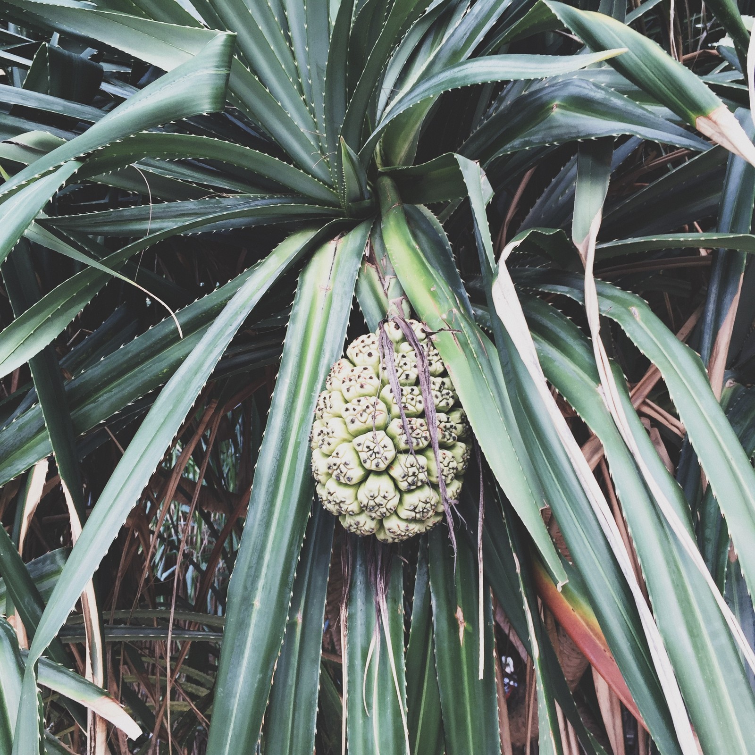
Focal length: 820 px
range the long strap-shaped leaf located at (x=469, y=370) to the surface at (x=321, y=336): 16 cm
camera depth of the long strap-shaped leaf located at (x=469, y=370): 74 cm
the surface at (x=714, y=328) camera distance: 84 cm
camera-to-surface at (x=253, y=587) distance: 75 cm
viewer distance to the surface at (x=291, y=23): 92 cm
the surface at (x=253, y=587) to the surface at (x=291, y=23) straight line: 61 cm
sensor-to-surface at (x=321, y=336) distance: 82 cm
